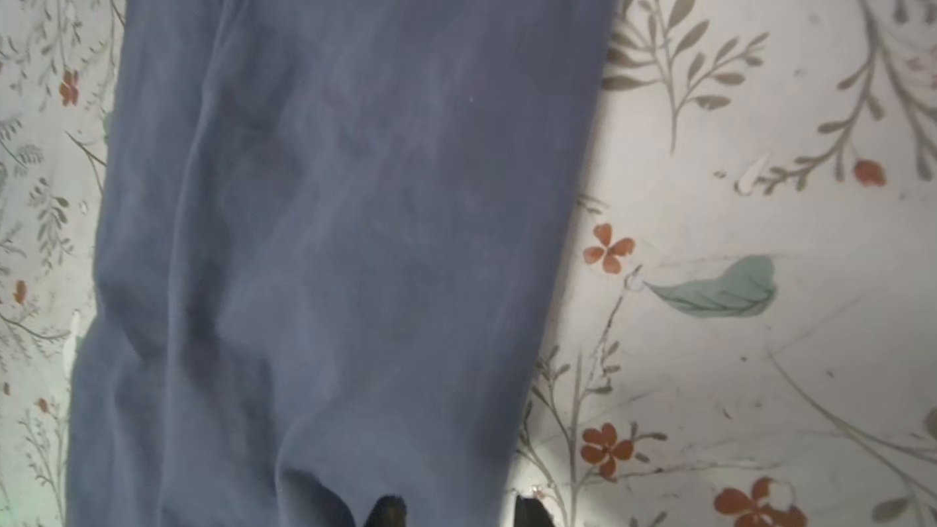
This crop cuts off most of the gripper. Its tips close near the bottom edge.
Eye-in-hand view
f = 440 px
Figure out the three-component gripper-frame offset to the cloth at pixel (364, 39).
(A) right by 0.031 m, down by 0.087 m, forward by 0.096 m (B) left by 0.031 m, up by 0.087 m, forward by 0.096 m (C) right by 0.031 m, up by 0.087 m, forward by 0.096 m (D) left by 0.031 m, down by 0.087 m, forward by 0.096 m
(B) left by 0.031 m, up by 0.087 m, forward by 0.096 m
